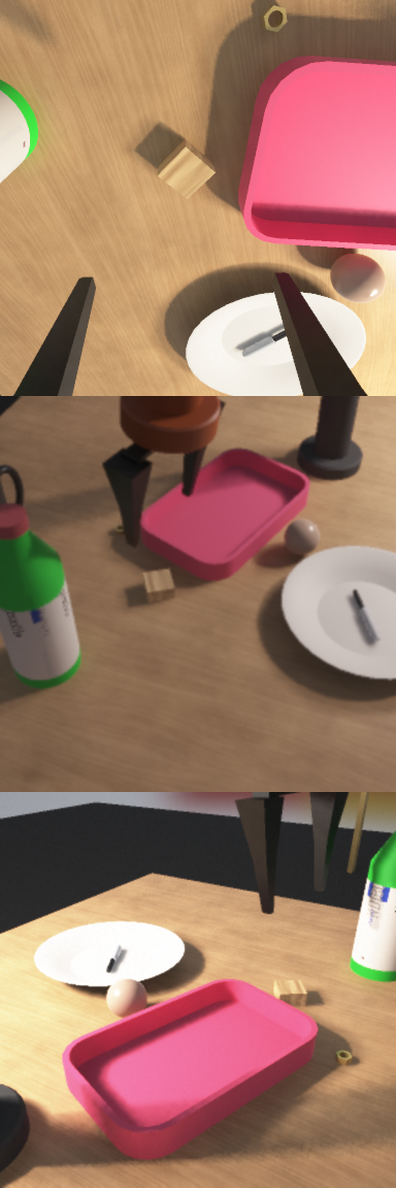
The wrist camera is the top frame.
Find the depth of the plug located at 263,344. [cm]

Somewhere near 34.9cm.

Find the depth of the tray located at 344,156. [cm]

The depth is 24.6cm.

Now determine: the ball located at 358,277 or the nut located at 280,22, which is farther from the camera?

That's the ball.

